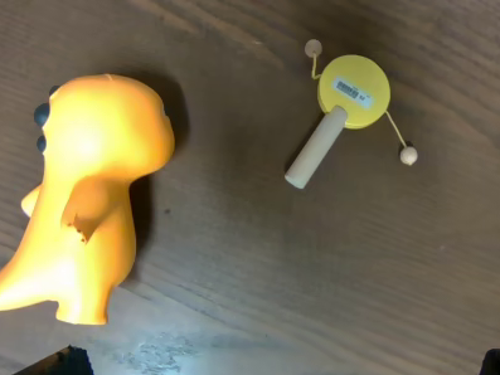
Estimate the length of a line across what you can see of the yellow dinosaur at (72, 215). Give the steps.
Actual size ≈ 13.1 cm
Opposite edges: (32, 303), (136, 81)
Size in the image = √((136 - 32)² + (303 - 81)²) = 245 px
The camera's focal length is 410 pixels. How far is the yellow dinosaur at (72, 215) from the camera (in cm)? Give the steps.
Depth = focal length × actual size / size in the image = 410 × 13.1 / 245 = 21.9 cm
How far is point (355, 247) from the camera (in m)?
0.285
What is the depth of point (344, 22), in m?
0.286
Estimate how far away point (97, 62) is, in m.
0.270
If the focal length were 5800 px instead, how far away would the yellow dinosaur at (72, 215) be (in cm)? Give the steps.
Depth = focal length × actual size / size in the image = 5800 × 13.1 / 245 = 310.1 cm
